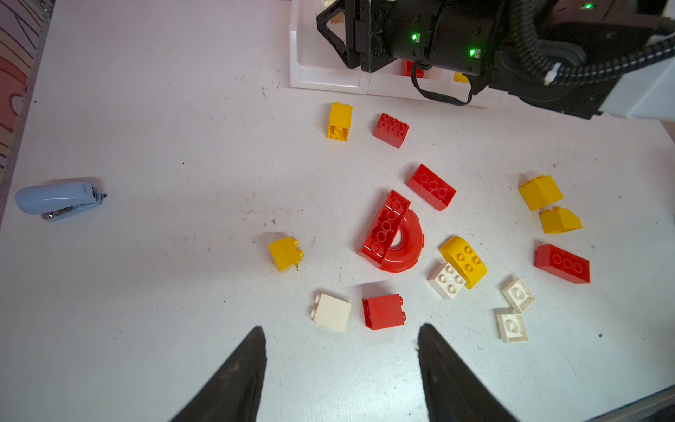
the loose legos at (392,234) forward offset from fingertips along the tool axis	20cm.
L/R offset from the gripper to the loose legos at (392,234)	Right 7cm.
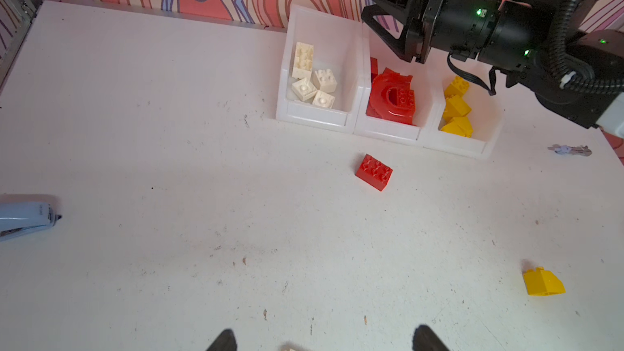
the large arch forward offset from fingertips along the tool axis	40cm.
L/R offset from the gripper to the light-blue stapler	Left 31cm.
